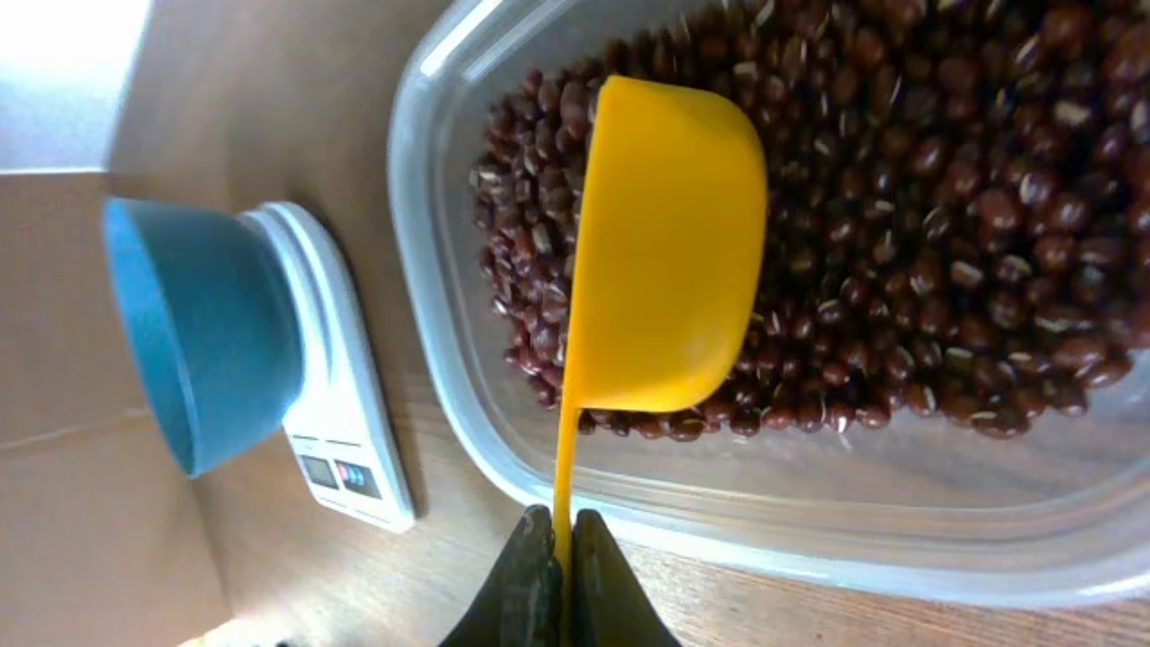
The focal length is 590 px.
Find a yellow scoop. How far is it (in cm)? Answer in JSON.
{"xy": [672, 221], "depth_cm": 9.7}
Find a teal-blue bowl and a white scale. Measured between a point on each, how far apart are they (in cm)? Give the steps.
Teal-blue bowl: at (198, 275), depth ≈ 29.6 cm
White scale: at (336, 428), depth ≈ 37.4 cm
Gap across the image ≈ 10.0 cm
Depth gap = 37.4 - 29.6 = 7.8 cm
Straight-line distance = √(gap across the image² + depth gap²) = √(10.0² + 7.8²) = 12.7 cm
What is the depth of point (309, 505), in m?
0.535
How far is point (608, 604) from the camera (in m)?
0.063
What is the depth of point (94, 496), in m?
0.938
